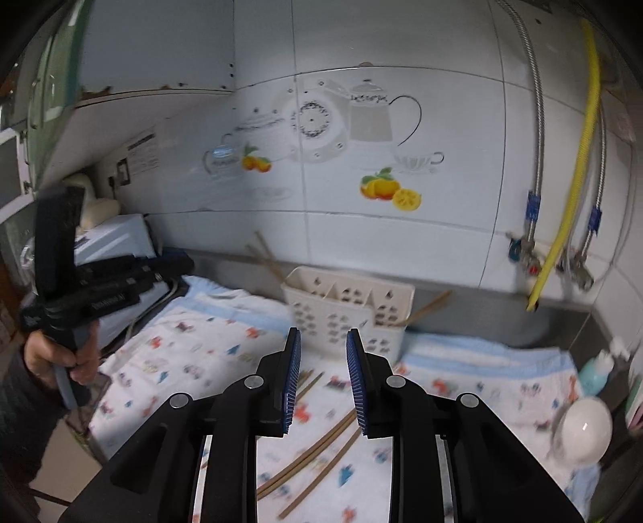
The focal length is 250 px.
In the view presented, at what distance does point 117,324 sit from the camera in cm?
46.0

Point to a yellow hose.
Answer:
(578, 177)

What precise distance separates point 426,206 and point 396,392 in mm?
349

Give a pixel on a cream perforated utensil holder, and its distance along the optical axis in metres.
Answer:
(349, 305), 0.336 metres

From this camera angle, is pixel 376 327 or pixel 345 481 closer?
pixel 345 481

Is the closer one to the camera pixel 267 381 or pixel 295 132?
pixel 267 381

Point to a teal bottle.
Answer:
[598, 373]

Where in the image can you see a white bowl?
[582, 430]

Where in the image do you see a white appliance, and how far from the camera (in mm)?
(116, 237), 436 mm

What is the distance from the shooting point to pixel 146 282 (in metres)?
0.167

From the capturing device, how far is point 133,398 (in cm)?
32.8

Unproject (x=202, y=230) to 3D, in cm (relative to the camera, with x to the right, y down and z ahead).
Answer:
(-29.2, -10.7, 55.7)

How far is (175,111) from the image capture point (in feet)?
1.233

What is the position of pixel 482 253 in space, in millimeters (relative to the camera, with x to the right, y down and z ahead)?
(276, -35, 355)

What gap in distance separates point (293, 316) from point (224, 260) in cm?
24.5

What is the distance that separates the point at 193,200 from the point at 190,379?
39.7cm

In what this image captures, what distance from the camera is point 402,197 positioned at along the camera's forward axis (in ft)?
1.195

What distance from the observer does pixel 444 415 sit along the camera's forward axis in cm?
6.4

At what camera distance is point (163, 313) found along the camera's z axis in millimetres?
548

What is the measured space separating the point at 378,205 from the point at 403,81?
0.209 metres

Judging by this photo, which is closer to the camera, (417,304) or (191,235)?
(417,304)

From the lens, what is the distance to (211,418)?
0.063 m
